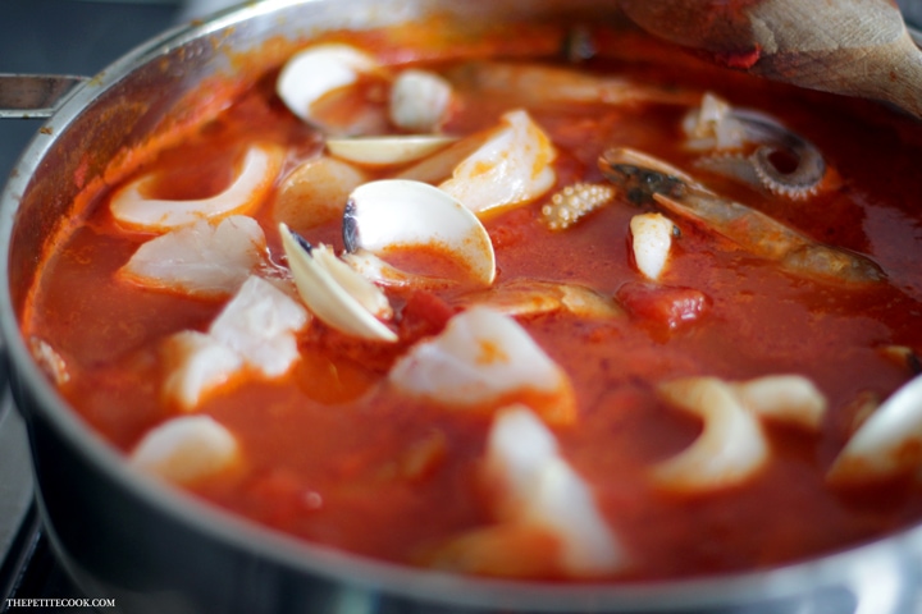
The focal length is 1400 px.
depth to the open clam shell located at (418, 225) = 0.43 m
the white fish chunk located at (484, 366) real-world length = 0.04 m
max dimension of the open clam shell located at (418, 225) = 0.05 m
the white fish chunk located at (484, 366) observed depth = 0.37 m
